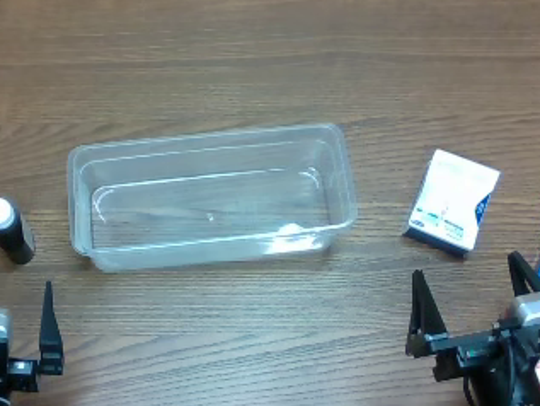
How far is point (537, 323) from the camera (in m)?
0.728
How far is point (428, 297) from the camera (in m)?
0.715
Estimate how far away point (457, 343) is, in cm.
68.3
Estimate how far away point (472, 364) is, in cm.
68.3
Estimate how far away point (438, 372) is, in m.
0.721
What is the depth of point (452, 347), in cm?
68.2
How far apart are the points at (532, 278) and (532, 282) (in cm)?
0.4
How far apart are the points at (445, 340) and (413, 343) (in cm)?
5.0
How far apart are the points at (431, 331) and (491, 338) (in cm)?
5.2
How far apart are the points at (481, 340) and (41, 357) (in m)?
0.396
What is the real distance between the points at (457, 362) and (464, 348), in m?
0.014
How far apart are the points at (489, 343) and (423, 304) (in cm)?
6.6
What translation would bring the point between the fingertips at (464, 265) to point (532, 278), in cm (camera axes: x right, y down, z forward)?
5.4, 1.1, -2.7
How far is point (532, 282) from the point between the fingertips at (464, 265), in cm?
6.2
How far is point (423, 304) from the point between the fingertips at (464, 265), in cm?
7.1
